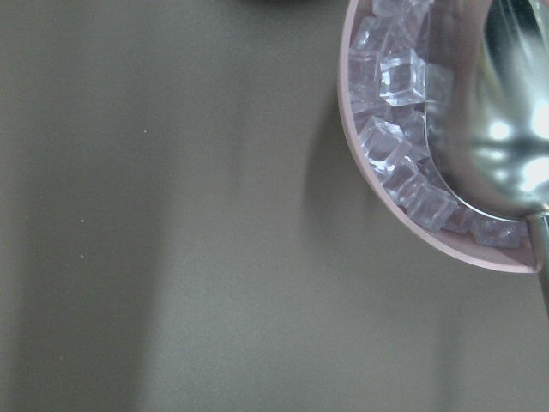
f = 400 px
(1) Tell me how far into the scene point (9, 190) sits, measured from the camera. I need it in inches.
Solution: 10.7 inches
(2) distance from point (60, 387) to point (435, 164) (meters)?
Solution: 0.297 meters
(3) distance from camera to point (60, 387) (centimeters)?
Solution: 28.6 centimeters
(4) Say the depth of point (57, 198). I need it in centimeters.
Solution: 27.6 centimeters
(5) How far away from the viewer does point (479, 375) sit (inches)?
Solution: 12.4 inches
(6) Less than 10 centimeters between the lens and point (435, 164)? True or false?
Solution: False
